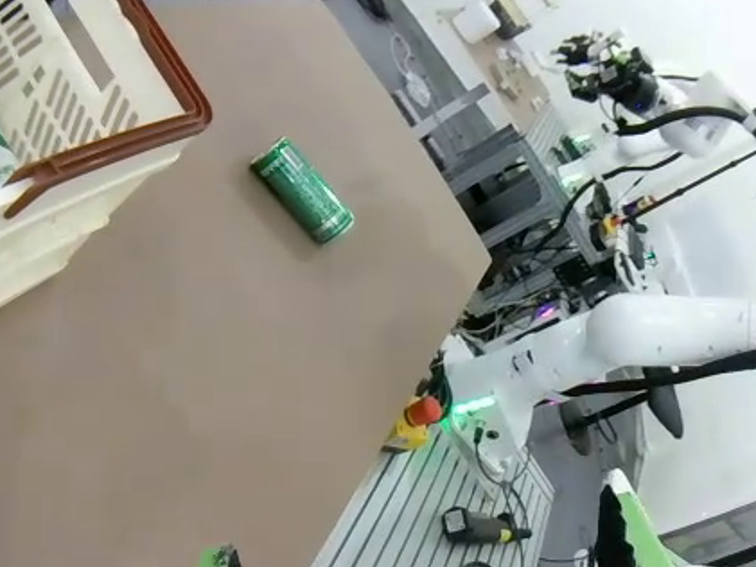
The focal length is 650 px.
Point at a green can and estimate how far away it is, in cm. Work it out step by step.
Position in the image: (300, 187)
Endpoints: (286, 208), (320, 178)
Apparent size = √((320 - 286)² + (208 - 178)²) = 45 px
Physical size ≈ 5.3 cm
Depth = focal length × physical size / apparent size = 650 × 5.3 / 45 = 76.6 cm
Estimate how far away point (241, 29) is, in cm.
81.0
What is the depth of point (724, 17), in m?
3.20
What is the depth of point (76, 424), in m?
0.44
